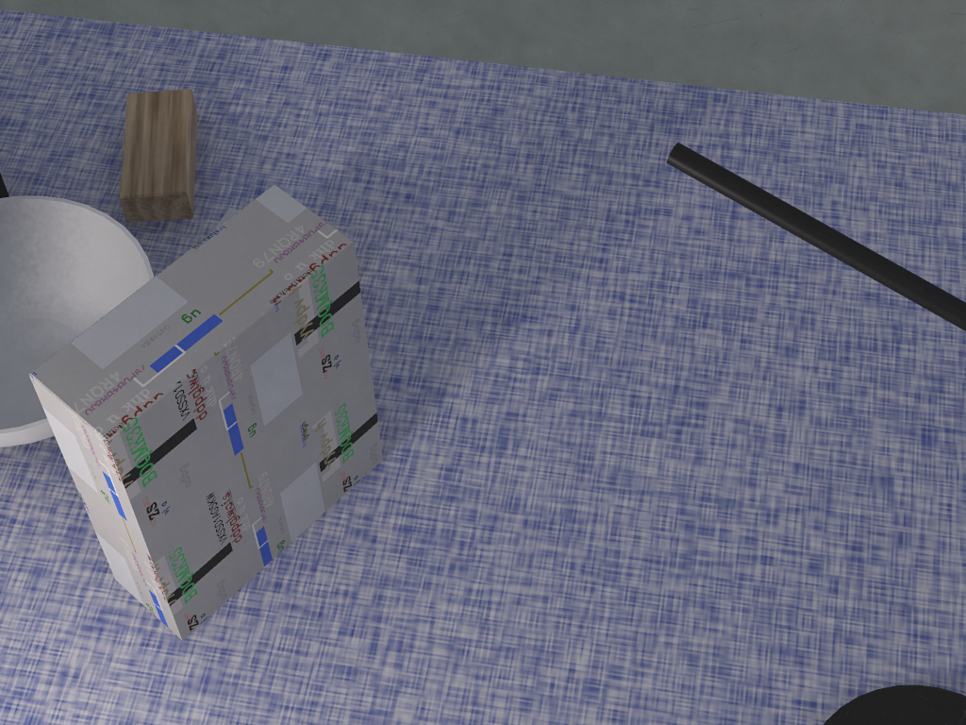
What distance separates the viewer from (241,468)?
0.902 meters

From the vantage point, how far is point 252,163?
3.870ft

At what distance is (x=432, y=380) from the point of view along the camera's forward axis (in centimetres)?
106.6

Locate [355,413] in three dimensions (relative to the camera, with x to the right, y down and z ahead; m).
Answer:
(-0.074, 0.029, 0.968)

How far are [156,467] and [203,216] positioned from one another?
35.2cm

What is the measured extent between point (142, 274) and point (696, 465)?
0.370 meters

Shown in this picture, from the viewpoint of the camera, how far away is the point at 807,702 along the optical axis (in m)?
0.931

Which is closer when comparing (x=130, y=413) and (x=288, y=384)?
(x=130, y=413)

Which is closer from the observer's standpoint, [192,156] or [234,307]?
[234,307]

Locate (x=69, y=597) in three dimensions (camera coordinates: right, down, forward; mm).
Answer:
(-244, 138, 981)

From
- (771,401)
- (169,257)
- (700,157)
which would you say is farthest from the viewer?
(169,257)

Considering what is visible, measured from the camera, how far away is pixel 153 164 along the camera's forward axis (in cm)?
114.4

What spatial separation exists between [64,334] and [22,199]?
0.300 ft

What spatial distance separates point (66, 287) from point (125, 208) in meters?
0.073

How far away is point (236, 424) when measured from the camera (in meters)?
0.873

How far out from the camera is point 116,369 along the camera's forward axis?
815 millimetres

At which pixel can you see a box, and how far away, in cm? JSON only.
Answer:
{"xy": [219, 408], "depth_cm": 85.1}

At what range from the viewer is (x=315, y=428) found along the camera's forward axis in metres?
0.941
